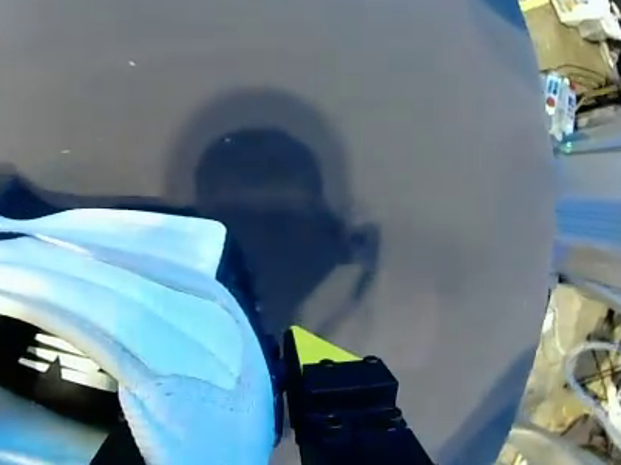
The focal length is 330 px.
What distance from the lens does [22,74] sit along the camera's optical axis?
0.440ft

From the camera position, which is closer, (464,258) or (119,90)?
(119,90)

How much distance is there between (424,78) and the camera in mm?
185

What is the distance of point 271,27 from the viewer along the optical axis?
0.16 meters

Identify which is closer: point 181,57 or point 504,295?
point 181,57

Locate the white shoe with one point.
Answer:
(65, 306)

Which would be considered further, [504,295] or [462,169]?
[504,295]

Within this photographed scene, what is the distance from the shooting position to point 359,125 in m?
0.18

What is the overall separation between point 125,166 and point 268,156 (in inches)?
3.20

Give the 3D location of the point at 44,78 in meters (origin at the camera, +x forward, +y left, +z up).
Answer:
(0.139, 0.167, 0.097)

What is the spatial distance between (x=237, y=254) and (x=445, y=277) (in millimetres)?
135

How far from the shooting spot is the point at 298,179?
7.01 inches

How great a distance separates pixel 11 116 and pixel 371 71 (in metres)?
0.24

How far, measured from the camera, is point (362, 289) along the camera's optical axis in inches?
7.61

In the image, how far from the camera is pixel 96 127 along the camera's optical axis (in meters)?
0.15

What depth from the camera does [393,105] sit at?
0.600 ft

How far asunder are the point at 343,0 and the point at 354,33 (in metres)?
0.03

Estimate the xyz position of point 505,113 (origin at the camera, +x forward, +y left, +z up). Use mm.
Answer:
(200, -149, 82)
